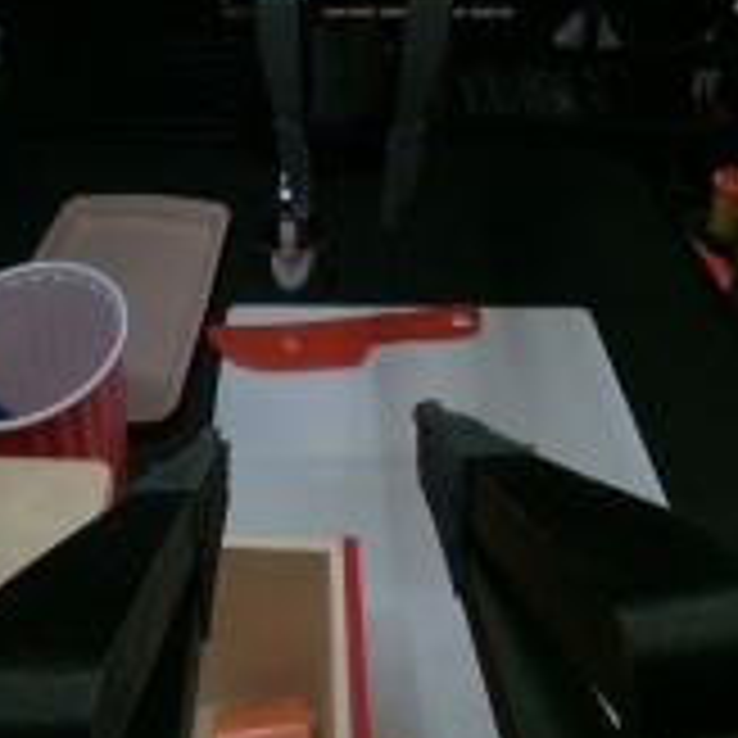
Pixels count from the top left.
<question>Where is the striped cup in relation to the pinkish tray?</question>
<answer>The striped cup is next to the tray, in front of it and partly hiding it.</answer>
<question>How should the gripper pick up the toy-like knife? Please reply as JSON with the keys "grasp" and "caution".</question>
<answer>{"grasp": "close the jaws across the handle", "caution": "avoid pressing it hard against the board while gripping"}</answer>
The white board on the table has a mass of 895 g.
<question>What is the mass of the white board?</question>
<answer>895 g</answer>
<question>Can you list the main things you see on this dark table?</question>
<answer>Knife, white board, cup, tray, wooden box</answer>
<question>If I'm looking through this camera, how far away is the point near (x=296, y=717)?</question>
<answer>about 27.8cm</answer>
<question>Give the depth of the point at (x=24, y=613) relative to the camera.</question>
<answer>about 7.9cm</answer>
